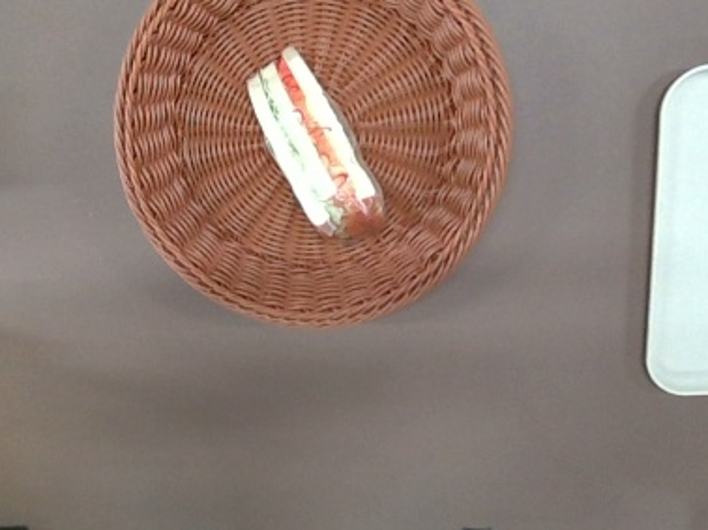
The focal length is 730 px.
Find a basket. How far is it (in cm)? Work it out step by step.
Pixel: (398, 44)
Edge pixels: (117, 122), (510, 122)
Size in pixels = 510 - 117 = 393 px
Actual size ≈ 29.0 cm
Depth = focal length · actual size / size in pixels = 730 · 29.0 / 393 = 53.9 cm
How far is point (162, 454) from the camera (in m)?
0.68
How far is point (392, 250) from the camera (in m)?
0.58
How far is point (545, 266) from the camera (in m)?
0.60
